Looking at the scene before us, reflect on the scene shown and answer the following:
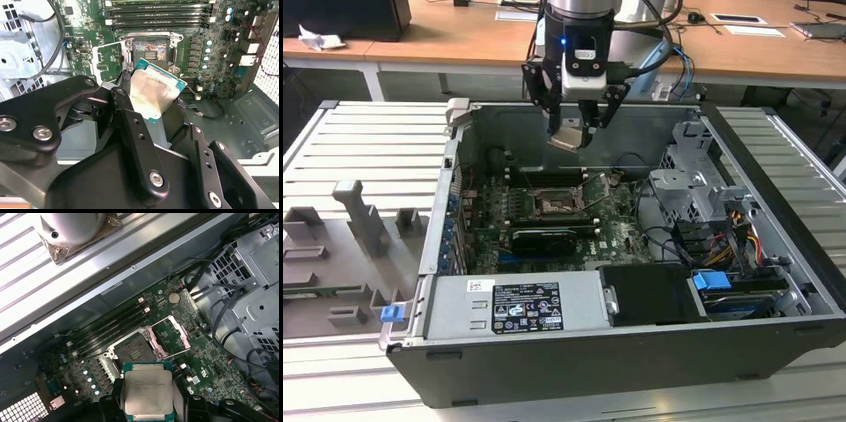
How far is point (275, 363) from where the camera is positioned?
24.9cm

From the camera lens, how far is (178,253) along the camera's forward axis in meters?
0.233

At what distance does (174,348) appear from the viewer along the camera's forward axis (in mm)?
312

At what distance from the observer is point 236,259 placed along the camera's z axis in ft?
0.827

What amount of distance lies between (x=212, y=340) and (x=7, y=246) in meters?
0.453

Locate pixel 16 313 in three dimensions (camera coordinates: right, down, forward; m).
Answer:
(-0.248, -0.012, 0.347)

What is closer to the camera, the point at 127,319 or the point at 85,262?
the point at 127,319

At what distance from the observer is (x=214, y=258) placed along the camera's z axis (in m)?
0.304

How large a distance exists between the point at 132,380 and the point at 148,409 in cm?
2.8

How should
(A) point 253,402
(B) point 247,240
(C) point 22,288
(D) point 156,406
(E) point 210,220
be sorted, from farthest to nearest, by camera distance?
(C) point 22,288 → (A) point 253,402 → (B) point 247,240 → (E) point 210,220 → (D) point 156,406

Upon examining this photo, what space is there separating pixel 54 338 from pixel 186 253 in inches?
9.70

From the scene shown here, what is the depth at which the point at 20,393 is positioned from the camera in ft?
0.792

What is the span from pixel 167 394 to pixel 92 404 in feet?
0.233

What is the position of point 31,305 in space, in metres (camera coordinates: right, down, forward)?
(-0.217, -0.028, 0.348)

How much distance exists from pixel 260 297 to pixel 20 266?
436 millimetres

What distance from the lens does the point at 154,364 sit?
163mm

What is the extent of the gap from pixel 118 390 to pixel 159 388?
41 millimetres

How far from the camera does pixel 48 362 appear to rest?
0.315 meters

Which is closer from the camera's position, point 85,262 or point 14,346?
point 14,346

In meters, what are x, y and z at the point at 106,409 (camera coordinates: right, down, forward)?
(-0.019, 0.052, 0.099)

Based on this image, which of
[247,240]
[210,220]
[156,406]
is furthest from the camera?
[247,240]

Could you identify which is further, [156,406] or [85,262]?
[85,262]

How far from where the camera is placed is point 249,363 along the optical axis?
0.290 meters
